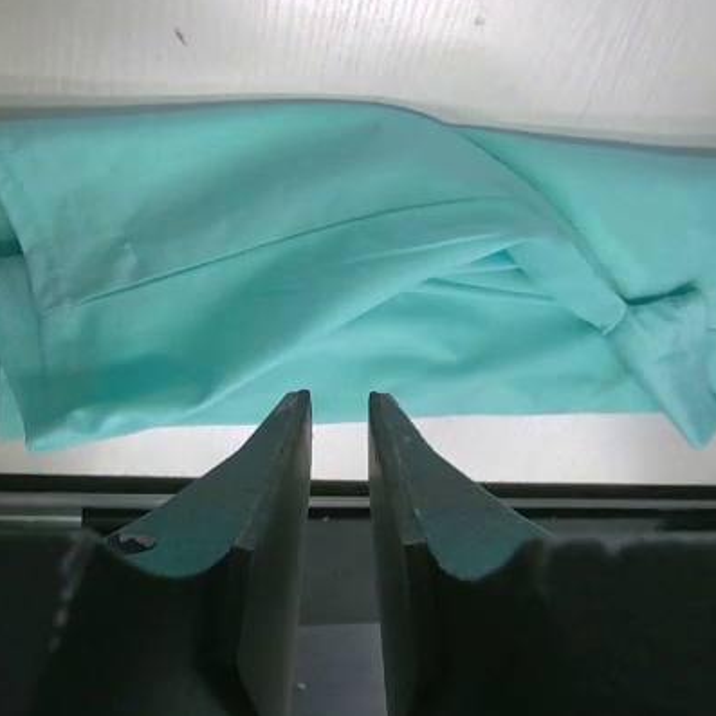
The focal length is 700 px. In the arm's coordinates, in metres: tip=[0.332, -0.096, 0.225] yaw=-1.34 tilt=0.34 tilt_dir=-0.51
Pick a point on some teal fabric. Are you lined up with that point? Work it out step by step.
Teal fabric: pixel (179, 266)
Where the gripper would land: (223, 102)
Error right in the picture ~ -0.029 m
Error up in the picture ~ -0.068 m
Picture right, in the arm's axes = (cos(yaw), sin(yaw)) = (cos(-1.34), sin(-1.34)) = (0.229, -0.973)
Picture up, in the arm's axes = (-sin(yaw), cos(yaw)) = (0.973, 0.229)
Move = error right * picture right + error up * picture up = -0.029 * (0.229, -0.973) + (-0.068) * (0.973, 0.229) = (-0.073, 0.013) m
Goal = tip + move = (0.332, -0.096) + (-0.073, 0.013) = (0.259, -0.083) m
Distance to move = sqrt((-0.073)**2 + 0.013**2) = 0.074 m
Lined up (within 0.02 m)? 0.074 >= 0.02, so no
